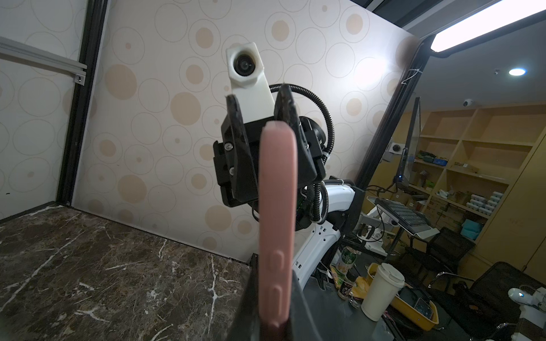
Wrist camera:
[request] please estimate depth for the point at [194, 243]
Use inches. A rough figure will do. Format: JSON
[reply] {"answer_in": 31}
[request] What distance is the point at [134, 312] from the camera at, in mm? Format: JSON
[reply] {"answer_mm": 440}
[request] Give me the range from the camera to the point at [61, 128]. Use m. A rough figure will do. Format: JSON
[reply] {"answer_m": 0.62}
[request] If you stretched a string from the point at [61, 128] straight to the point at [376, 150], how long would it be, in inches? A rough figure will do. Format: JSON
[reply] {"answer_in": 43}
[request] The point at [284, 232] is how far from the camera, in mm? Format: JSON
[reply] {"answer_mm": 62}
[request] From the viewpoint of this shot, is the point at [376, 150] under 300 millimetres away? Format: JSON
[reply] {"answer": false}
